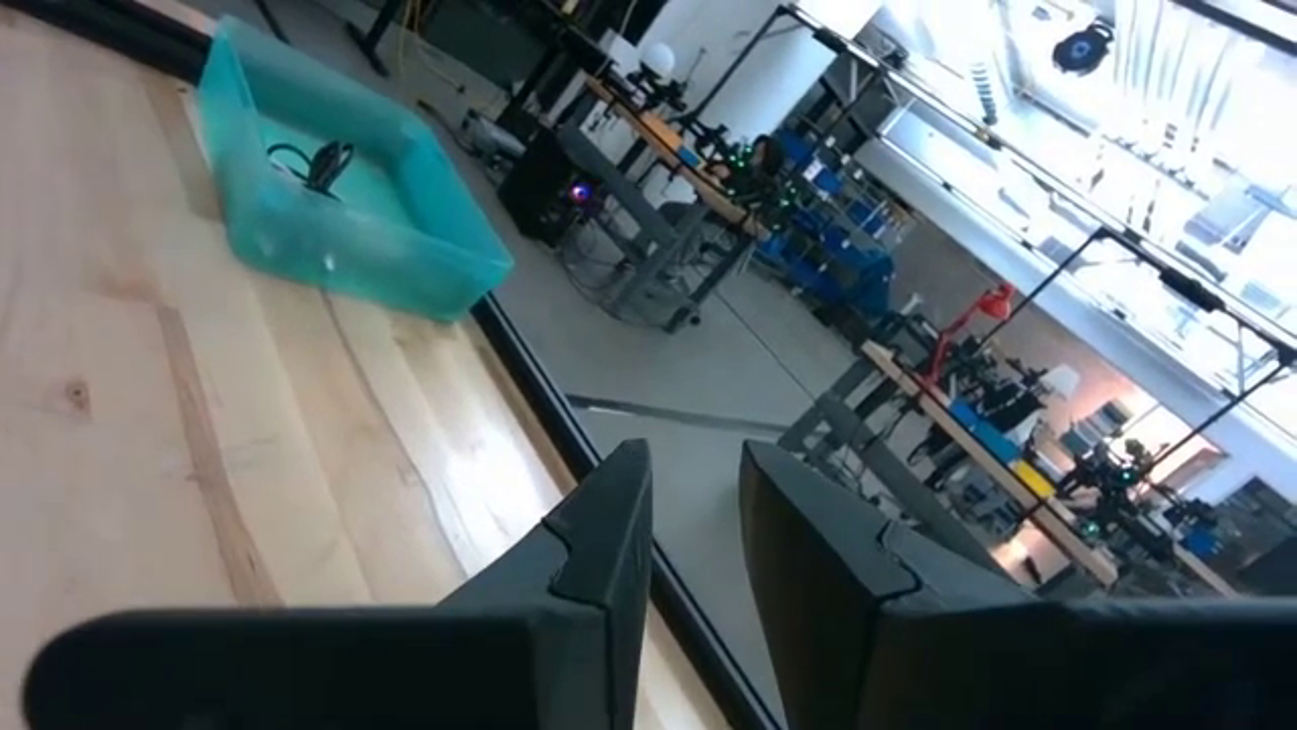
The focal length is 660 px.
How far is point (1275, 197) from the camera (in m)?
3.513
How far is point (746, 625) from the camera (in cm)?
207.2
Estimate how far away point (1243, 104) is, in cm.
320.0
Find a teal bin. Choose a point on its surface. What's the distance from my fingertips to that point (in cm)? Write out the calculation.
Where the fingertips would meet: at (708, 471), depth ≈ 10.9 cm
Teal bin: at (394, 242), depth ≈ 43.8 cm
Ahead = object depth - fingertip depth = 43.8 - 10.9 = 32.9 cm
Right of the fingertips ≈ -17.6 cm
Down from the fingertips ≈ -9.6 cm
Distance = sqrt(ahead^2 + right^2 + down^2) = sqrt(32.9^2 + (-17.6)^2 + (-9.6)^2) = 38.5 cm
